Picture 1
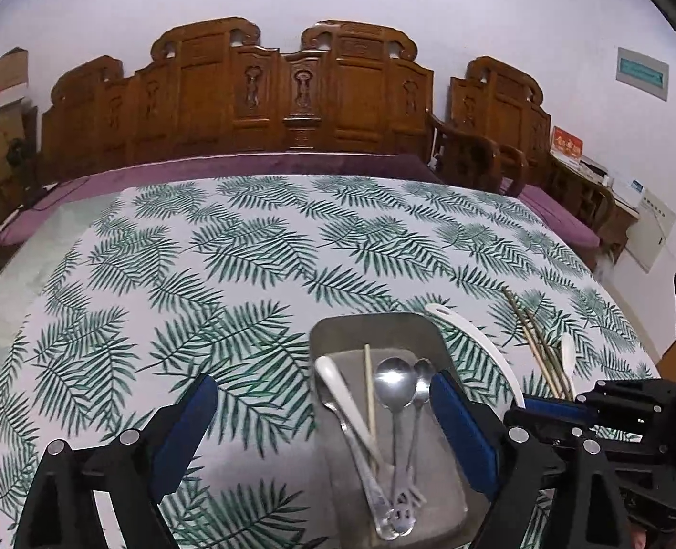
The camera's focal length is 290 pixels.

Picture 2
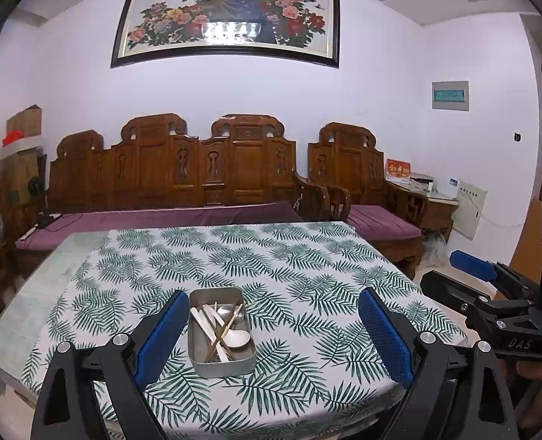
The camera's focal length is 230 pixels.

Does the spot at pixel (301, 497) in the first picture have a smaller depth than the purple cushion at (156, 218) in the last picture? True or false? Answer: true
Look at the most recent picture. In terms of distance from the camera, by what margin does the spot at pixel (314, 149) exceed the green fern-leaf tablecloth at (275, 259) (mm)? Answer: about 933 mm
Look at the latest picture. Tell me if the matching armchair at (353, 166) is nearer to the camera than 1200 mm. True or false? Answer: false
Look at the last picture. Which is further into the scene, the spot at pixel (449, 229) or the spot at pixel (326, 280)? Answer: the spot at pixel (449, 229)
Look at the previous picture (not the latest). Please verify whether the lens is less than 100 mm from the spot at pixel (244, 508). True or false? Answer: false
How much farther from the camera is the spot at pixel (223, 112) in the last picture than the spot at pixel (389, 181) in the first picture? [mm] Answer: 809 mm
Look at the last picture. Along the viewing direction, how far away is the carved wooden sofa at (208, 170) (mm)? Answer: about 1545 mm
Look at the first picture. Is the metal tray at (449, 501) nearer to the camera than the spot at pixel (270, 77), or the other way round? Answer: the metal tray at (449, 501)
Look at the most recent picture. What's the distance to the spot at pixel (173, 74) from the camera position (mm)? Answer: about 1318 mm
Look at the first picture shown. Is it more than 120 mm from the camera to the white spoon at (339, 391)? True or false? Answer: true
